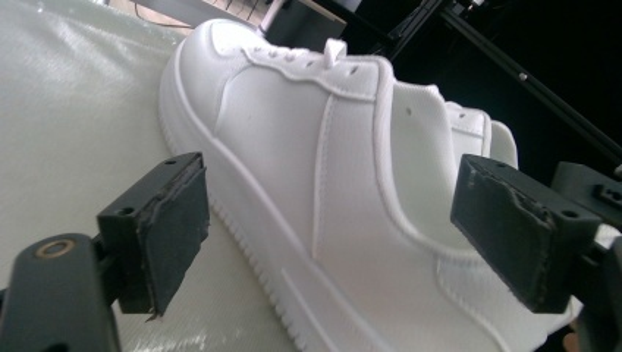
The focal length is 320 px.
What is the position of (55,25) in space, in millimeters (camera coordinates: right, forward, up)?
(-157, 194, 93)

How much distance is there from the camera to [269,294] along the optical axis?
15.1 cm

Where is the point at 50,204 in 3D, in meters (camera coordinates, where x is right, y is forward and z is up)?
(-0.105, 0.127, -0.011)

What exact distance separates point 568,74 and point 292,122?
124.3 centimetres

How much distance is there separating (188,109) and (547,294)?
172mm

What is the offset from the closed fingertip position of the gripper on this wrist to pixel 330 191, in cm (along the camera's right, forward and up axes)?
(-0.2, 1.6, -0.4)

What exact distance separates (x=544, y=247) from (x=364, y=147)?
0.068 m

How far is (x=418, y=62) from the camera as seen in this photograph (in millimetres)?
1256

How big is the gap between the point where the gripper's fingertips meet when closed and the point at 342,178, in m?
0.015

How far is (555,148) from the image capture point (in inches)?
40.85

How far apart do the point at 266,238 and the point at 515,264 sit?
9.9 centimetres

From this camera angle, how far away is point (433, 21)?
1.164 m

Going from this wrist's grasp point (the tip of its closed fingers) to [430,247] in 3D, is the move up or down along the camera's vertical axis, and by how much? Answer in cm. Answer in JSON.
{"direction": "down", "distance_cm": 2.0}

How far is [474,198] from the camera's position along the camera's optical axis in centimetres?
9.4

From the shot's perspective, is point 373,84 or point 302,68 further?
point 302,68

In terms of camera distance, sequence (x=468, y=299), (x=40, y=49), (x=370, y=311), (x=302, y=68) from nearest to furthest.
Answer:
(x=468, y=299)
(x=370, y=311)
(x=302, y=68)
(x=40, y=49)

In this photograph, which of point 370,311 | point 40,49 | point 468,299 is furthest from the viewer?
point 40,49

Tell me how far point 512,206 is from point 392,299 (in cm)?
5.8

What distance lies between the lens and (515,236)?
0.254 ft

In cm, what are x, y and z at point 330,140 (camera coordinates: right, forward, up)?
(0.8, 13.0, 1.5)

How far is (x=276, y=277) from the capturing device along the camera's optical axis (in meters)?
0.145

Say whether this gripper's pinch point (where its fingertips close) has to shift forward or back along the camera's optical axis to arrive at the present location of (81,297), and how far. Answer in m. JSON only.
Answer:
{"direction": "back", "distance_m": 0.060}

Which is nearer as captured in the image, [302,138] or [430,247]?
[430,247]

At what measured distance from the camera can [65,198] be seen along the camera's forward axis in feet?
0.433

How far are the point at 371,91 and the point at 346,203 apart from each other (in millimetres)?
45

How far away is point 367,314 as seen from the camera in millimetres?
121

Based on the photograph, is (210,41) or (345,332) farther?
(210,41)
